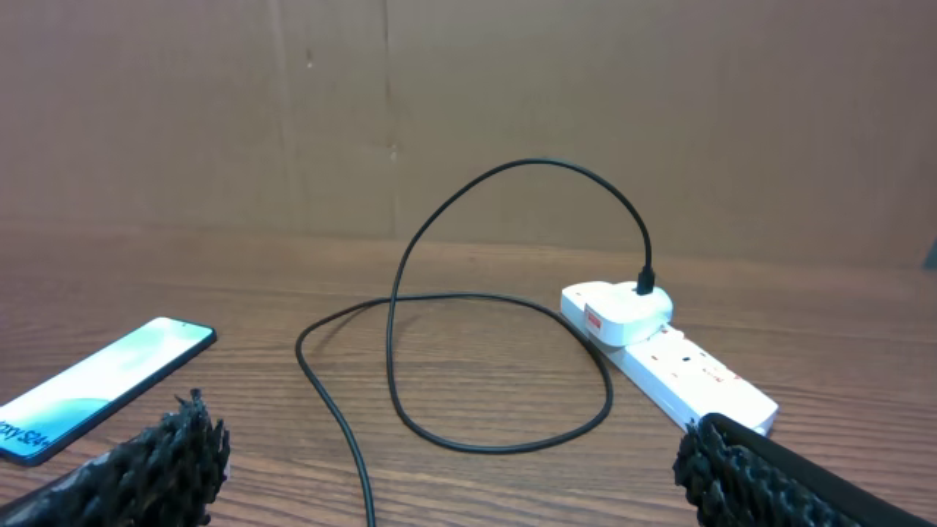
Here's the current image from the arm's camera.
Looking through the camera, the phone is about 13.2 inches away.
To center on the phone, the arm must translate left.
